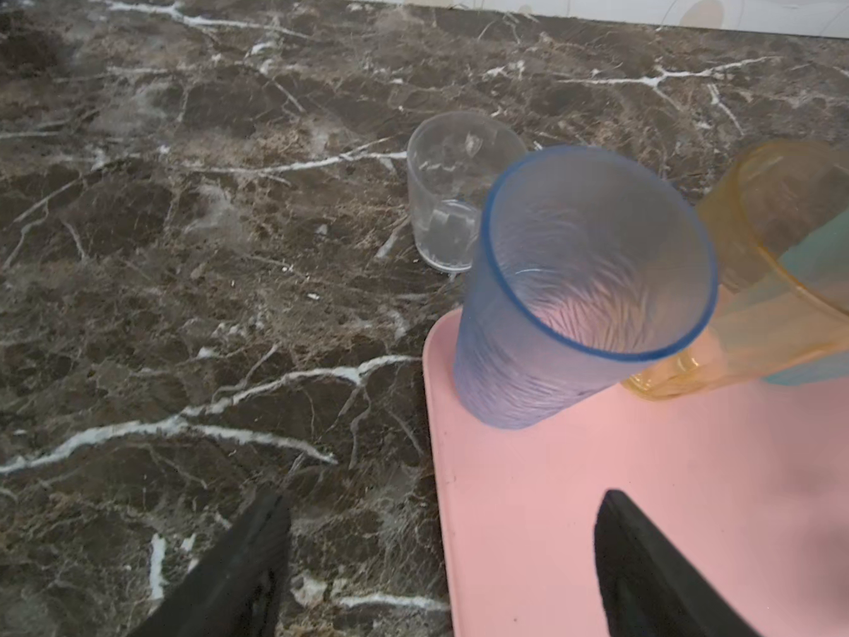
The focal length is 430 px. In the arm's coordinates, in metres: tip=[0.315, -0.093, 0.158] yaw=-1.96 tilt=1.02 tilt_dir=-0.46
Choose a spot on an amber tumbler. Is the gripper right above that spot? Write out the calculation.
Amber tumbler: at (834, 273)
Spot straight below the gripper: (401, 541)
Offset right in the picture: about 0.190 m
Offset up in the picture: about 0.097 m
Picture right, in the arm's axes = (cos(yaw), sin(yaw)) = (cos(-1.96), sin(-1.96)) = (-0.379, -0.925)
Picture up, in the arm's axes = (-sin(yaw), cos(yaw)) = (0.925, -0.379)
Move = offset right * picture right + offset up * picture up = 0.190 * (-0.379, -0.925) + 0.097 * (0.925, -0.379) = (0.018, -0.213) m
New position = tip + move = (0.315, -0.093) + (0.018, -0.213) = (0.333, -0.306) m
Length of the move = sqrt(0.018^2 + (-0.213)^2) = 0.214 m
Lined up (within 0.02 m)? 0.214 >= 0.02, so no
